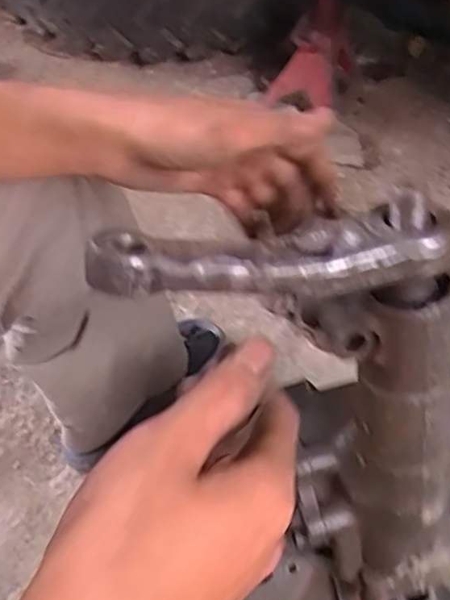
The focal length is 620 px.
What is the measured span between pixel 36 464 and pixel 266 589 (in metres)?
0.448

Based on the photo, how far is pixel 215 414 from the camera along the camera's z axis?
0.723 feet

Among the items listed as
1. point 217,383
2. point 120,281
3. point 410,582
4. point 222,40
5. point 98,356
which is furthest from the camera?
point 222,40

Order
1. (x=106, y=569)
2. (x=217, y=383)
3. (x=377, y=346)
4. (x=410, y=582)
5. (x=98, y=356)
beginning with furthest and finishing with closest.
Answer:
(x=98, y=356)
(x=410, y=582)
(x=377, y=346)
(x=217, y=383)
(x=106, y=569)

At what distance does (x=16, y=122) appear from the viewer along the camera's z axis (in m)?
0.325

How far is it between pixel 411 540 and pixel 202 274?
248 mm

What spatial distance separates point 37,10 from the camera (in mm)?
1254

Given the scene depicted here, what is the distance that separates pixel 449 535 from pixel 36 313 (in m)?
0.330

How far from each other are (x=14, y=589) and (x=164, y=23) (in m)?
0.967

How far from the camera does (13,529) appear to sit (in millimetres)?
763

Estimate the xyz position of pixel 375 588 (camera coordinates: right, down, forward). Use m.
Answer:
(0.101, 0.192, 0.423)

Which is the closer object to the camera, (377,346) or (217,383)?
(217,383)

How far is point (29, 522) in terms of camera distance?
0.770m

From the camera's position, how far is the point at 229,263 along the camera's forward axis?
0.875ft

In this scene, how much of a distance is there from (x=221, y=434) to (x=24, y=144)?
197 mm

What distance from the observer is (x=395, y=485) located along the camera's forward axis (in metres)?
0.370

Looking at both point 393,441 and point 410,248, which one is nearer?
point 410,248

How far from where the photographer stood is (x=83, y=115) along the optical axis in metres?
0.319

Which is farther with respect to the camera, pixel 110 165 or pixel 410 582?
pixel 410 582

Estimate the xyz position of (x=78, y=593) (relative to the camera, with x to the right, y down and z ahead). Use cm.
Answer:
(-4.0, 8.1, 18.3)

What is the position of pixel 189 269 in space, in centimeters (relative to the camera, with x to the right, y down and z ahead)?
(-1.4, -1.3, 26.2)

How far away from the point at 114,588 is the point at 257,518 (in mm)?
49

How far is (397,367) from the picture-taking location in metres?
0.326
